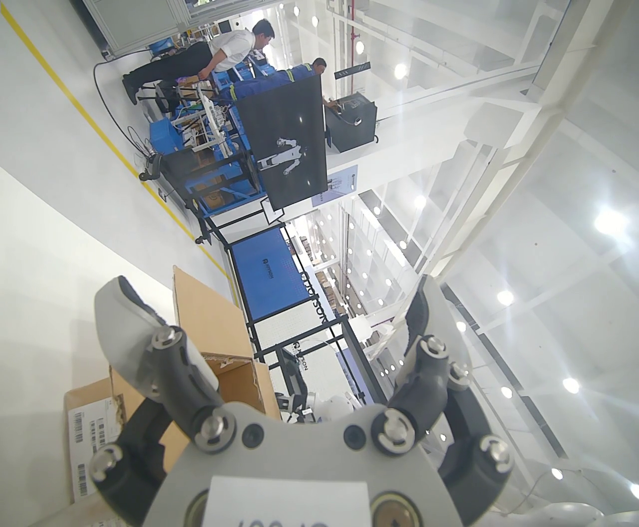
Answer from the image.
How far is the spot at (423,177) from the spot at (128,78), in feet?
approximately 21.9 feet
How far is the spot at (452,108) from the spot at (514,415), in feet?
approximately 29.9 feet
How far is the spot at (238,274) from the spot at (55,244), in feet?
approximately 11.9 feet
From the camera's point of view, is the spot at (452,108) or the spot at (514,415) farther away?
the spot at (514,415)
